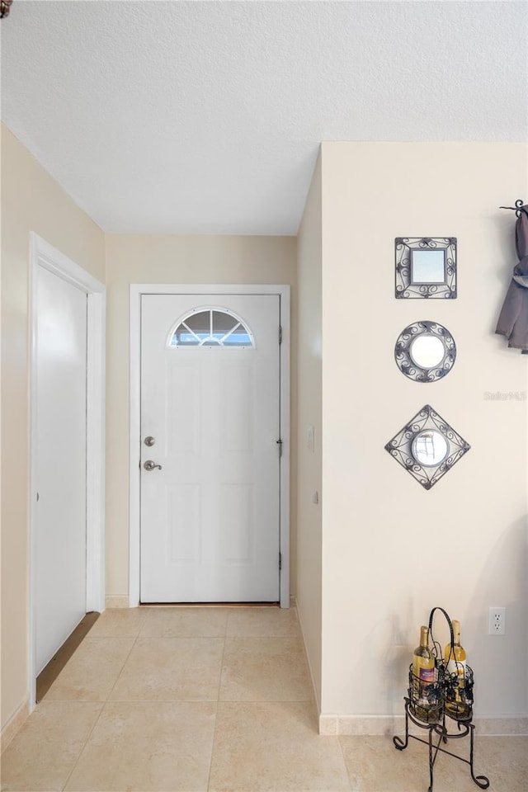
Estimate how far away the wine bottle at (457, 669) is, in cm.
181.3
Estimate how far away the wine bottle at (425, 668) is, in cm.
180.9
